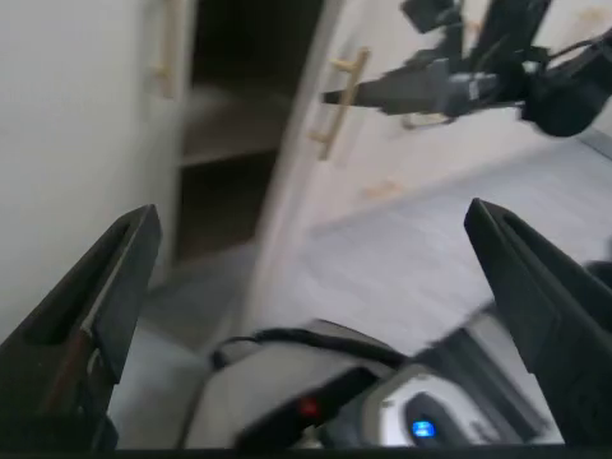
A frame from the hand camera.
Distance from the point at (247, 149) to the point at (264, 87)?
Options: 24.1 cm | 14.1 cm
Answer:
24.1 cm
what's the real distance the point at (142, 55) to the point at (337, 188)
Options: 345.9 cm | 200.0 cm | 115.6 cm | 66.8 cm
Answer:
66.8 cm
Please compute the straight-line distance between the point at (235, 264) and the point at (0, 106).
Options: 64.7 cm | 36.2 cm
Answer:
64.7 cm
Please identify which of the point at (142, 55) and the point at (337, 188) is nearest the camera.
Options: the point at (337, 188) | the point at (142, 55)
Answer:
the point at (142, 55)
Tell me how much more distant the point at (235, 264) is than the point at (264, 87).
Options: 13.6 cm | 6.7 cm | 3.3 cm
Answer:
13.6 cm
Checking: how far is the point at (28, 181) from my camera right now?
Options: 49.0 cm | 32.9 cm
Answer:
49.0 cm
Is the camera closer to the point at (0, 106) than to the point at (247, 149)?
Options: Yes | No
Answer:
Yes
